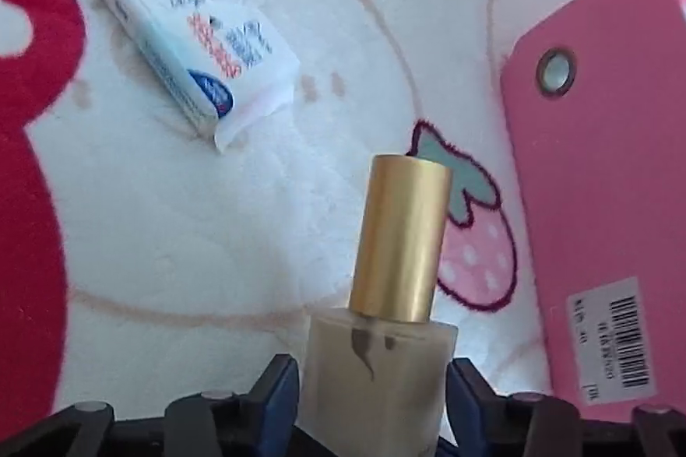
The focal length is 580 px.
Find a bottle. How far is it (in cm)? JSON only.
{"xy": [373, 371], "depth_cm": 14.4}
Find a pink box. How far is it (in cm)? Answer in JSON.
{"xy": [684, 160], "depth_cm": 19.7}
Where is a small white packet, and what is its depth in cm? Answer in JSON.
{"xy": [226, 65], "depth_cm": 18.5}
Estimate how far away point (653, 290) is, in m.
0.21
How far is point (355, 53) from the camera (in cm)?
23.6
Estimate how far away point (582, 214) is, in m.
0.24
